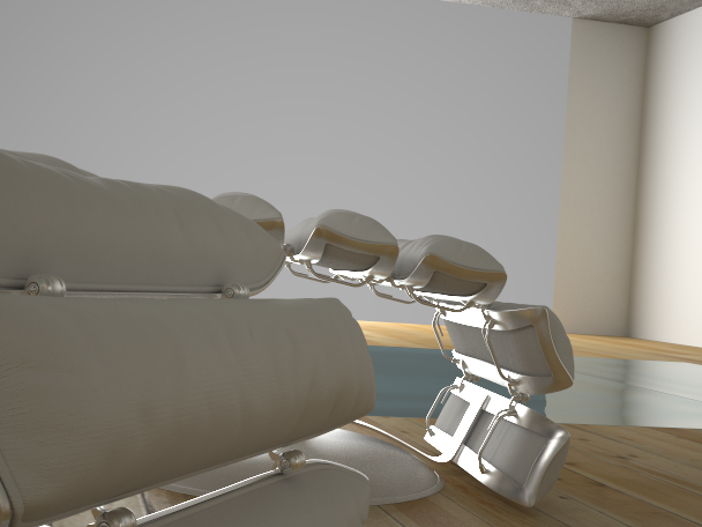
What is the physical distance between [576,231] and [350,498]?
736cm

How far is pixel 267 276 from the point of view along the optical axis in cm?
103

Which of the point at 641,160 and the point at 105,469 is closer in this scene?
the point at 105,469

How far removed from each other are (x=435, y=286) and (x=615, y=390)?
7.20 ft

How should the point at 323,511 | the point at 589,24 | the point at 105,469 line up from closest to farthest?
the point at 105,469 → the point at 323,511 → the point at 589,24

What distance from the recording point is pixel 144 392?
0.59 m

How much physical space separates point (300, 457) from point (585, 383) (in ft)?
9.72

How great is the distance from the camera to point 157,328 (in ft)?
2.05

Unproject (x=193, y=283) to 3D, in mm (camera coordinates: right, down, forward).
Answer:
(-137, 18, 886)

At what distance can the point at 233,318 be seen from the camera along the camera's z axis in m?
0.74

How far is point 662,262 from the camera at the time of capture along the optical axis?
781cm

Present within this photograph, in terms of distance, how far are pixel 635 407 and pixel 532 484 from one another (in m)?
1.67

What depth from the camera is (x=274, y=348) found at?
30.5 inches

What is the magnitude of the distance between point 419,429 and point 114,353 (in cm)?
173

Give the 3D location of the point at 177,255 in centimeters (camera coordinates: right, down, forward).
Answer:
(-15, -1, 85)

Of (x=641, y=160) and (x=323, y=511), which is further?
(x=641, y=160)

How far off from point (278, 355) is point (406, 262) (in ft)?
2.58

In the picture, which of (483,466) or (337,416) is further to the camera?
(483,466)

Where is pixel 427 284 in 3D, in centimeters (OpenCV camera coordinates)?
(11, 3, 153)

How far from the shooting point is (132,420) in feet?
1.88

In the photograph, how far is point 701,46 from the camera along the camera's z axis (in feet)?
24.7

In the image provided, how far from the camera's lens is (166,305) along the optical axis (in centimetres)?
67

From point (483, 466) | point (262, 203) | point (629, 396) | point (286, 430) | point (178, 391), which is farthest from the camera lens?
point (629, 396)
